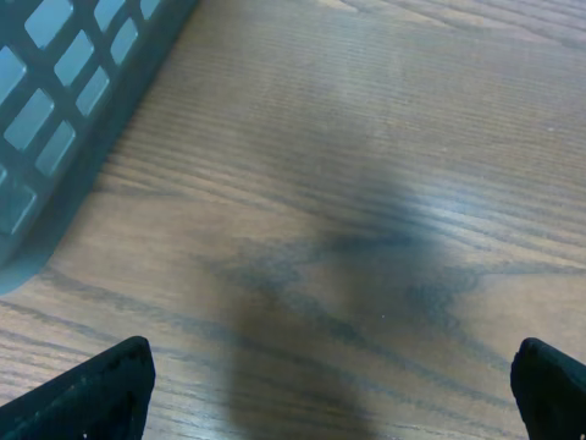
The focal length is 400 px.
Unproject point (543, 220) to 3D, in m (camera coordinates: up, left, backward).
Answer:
(0.000, -0.155, -0.231)

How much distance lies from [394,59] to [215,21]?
5.39 inches

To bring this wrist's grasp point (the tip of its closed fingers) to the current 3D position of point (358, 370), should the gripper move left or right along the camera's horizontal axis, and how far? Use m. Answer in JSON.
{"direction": "right", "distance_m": 0.026}

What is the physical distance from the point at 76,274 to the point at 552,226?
28.1 centimetres

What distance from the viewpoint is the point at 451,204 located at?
238 mm

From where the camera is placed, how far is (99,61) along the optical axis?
0.21 m

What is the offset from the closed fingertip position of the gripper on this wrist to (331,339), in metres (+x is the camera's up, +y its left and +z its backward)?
(-0.030, -0.013, -0.116)

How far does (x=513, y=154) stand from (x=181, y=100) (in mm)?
225

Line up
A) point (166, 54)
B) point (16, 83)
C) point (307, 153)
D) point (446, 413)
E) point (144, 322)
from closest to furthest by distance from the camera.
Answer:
point (16, 83)
point (446, 413)
point (144, 322)
point (307, 153)
point (166, 54)

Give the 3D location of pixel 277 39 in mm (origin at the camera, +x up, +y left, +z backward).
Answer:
(133, 11, -293)

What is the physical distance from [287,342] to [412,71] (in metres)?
0.20

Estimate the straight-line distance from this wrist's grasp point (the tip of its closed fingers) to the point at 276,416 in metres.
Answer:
0.12

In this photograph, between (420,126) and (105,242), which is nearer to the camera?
(105,242)

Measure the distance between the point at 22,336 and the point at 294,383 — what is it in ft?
0.48

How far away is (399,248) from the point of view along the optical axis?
228mm

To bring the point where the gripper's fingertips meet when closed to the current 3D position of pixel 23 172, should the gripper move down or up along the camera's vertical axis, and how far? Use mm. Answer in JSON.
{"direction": "up", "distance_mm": 55}

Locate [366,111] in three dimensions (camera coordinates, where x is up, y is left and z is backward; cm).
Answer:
(7.3, -5.1, -26.6)

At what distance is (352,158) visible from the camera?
0.829 feet

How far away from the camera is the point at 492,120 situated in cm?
26.0

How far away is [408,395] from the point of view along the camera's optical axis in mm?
198

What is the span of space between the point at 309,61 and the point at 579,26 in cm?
21.9

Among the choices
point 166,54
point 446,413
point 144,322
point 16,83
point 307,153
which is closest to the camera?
point 16,83

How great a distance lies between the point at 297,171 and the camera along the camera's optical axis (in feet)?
0.82

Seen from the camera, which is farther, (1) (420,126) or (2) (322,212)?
(1) (420,126)

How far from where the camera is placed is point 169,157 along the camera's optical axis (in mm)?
258

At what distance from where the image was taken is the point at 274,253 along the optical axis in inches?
9.09

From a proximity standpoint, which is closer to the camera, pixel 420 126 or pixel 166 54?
pixel 420 126
